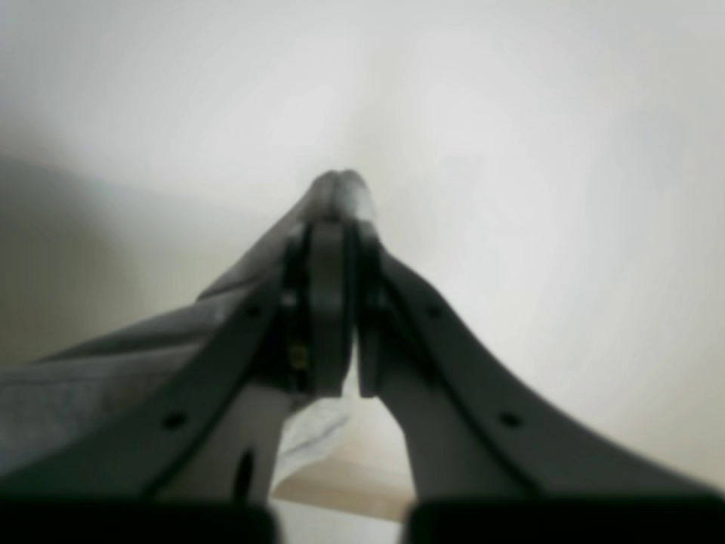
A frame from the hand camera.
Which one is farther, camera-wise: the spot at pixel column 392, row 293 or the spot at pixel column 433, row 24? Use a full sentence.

Out of the spot at pixel column 392, row 293 and the spot at pixel column 433, row 24, the one further from the camera is the spot at pixel column 433, row 24.

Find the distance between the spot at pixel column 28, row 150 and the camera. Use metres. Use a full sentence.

The spot at pixel column 28, row 150 is at a depth of 0.416 m.

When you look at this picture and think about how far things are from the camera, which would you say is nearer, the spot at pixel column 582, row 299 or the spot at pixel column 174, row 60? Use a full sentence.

Of the two, the spot at pixel column 582, row 299 and the spot at pixel column 174, row 60, the one nearest the camera is the spot at pixel column 174, row 60.

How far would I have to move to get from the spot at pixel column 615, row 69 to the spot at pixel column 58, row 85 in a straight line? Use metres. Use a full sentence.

A string stretched from the spot at pixel column 615, row 69 to the spot at pixel column 58, row 85 would measure 0.523 m.

